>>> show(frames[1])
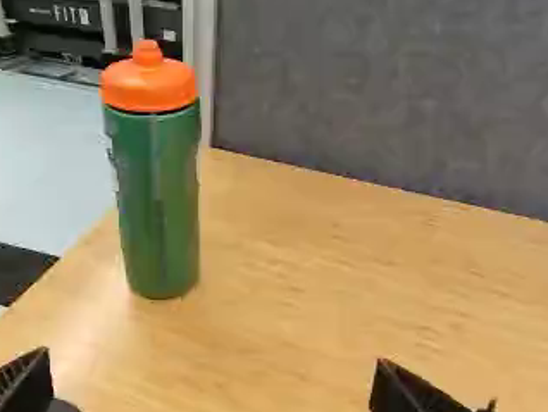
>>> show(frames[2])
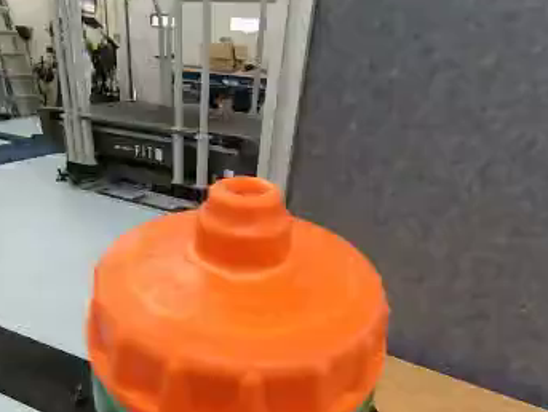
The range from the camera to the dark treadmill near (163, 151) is 2777 mm.
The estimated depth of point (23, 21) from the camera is 5852 mm.
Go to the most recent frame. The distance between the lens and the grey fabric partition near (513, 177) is 481 mm.
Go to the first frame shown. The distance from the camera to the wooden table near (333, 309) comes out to 416 mm.
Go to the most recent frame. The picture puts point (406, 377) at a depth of 516 mm.
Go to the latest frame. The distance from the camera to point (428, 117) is 498 mm.
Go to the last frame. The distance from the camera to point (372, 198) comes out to 539 mm.
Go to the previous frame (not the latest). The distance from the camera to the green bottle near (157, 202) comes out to 325 mm.
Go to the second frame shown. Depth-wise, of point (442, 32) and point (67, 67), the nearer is point (442, 32).
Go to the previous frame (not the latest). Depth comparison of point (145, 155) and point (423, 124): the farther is point (423, 124).
